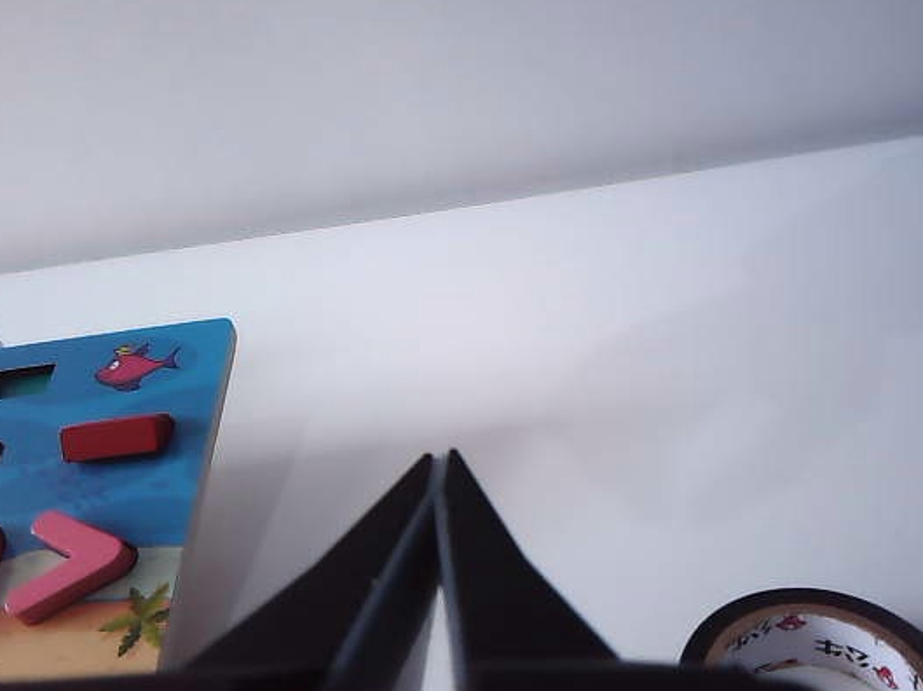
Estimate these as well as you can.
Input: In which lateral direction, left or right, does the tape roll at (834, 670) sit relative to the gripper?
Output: right
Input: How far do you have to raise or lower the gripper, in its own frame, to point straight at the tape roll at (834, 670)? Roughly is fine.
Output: down: 8 centimeters
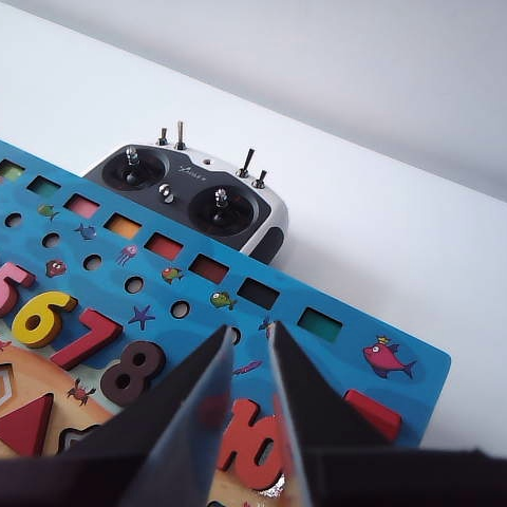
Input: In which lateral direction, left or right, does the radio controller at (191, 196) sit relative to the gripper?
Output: left
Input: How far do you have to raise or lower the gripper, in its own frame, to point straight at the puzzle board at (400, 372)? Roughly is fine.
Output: down: 10 centimeters
